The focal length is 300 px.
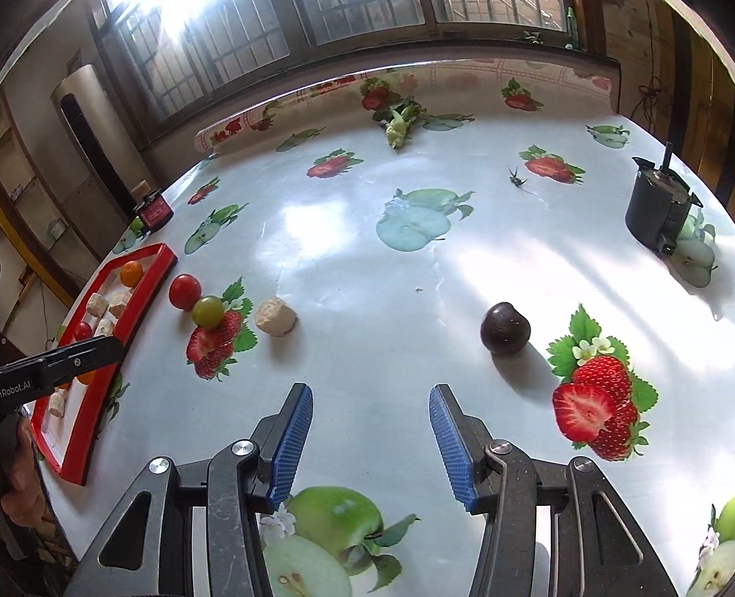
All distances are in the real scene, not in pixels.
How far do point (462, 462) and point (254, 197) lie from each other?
1.247 feet

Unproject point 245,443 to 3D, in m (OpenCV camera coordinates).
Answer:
(-0.036, 0.043, 0.075)

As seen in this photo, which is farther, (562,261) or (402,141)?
(402,141)

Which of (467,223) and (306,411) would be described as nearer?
(306,411)

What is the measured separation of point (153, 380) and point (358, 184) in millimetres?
280

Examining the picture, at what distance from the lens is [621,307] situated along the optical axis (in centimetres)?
14.3

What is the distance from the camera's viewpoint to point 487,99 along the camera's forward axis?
0.415 m

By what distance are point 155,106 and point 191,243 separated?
7.143 feet

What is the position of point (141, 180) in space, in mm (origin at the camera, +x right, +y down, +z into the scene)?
(-1531, -829, 1461)

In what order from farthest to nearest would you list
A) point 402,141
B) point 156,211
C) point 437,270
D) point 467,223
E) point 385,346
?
point 156,211 → point 402,141 → point 467,223 → point 437,270 → point 385,346

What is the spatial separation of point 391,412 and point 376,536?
0.066 metres

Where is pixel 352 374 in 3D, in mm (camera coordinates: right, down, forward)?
(-8, 44, 167)

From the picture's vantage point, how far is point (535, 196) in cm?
23.1

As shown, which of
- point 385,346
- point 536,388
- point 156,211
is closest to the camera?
point 536,388

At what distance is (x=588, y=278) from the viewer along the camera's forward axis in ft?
0.541

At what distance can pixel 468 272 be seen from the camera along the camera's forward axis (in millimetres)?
194

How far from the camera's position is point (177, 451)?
0.512 ft

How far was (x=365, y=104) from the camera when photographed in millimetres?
486

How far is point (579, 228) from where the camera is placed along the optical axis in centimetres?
19.4

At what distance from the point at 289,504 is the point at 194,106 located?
2.084 metres

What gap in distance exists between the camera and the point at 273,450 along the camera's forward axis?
0.074 m

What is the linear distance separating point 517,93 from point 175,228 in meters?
0.639

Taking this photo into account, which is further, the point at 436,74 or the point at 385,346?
the point at 436,74
